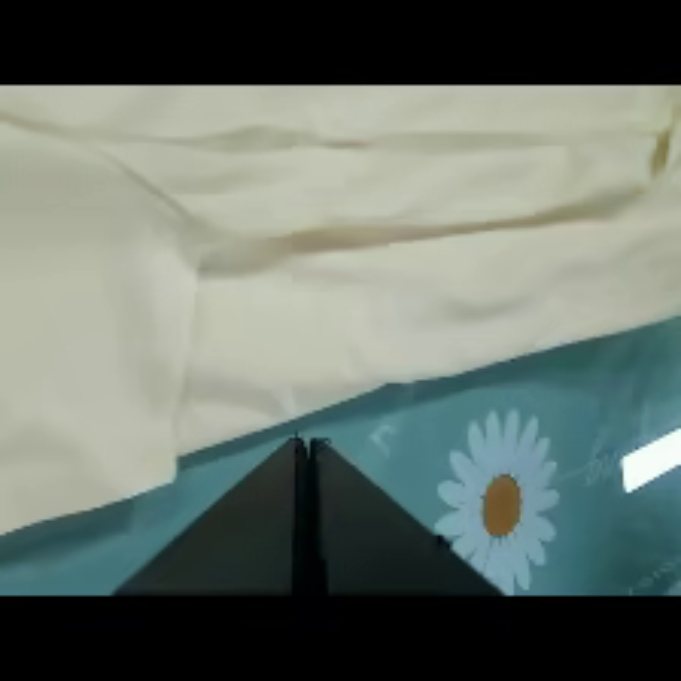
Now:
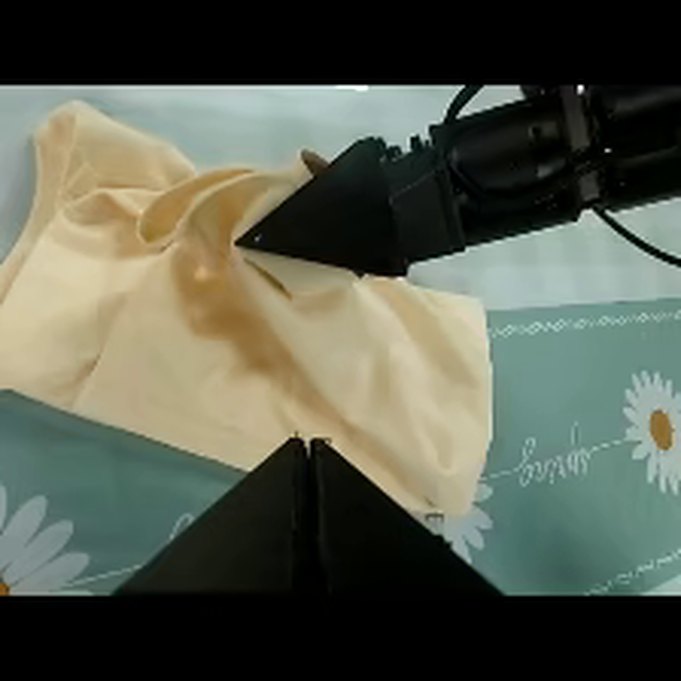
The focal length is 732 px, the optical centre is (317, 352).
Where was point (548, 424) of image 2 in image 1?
[629, 413]
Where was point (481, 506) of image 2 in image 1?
[556, 520]
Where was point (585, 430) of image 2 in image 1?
[661, 416]
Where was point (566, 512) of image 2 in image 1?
[633, 514]
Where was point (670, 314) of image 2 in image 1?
out of view
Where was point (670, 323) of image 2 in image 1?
out of view
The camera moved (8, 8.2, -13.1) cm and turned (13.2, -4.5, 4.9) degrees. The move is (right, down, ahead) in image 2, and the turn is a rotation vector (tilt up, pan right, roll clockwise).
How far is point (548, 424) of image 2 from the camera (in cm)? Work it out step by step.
In image 1: (629, 413)
Lens distortion: small
With the camera's turn undone = (629, 413) rotated by (-13.2, 4.5, -4.9) degrees = (727, 563)
Parallax in x = 727 - 548 = 179 px
Pixels from centre = 727 - 317 = 410 px
Depth = (focal length * move right - pixels from centre * move ahead) / parallax = (732 * 8 - 410 * (-13.1)) / 179 = (5856 - (-5371)) / 179 = 11227 / 179 = 62.7 cm
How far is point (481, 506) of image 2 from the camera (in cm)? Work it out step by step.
In image 1: (556, 520)
Lens distortion: small
With the camera's turn undone = (556, 520) rotated by (-13.2, 4.5, -4.9) degrees = (668, 693)
Parallax in x = 668 - 481 = 187 px
Pixels from centre = 668 - 317 = 351 px
Depth = (focal length * move right - pixels from centre * move ahead) / parallax = (732 * 8 - 351 * (-13.1)) / 187 = (5856 - (-4598.1)) / 187 = 10454.1 / 187 = 55.9 cm
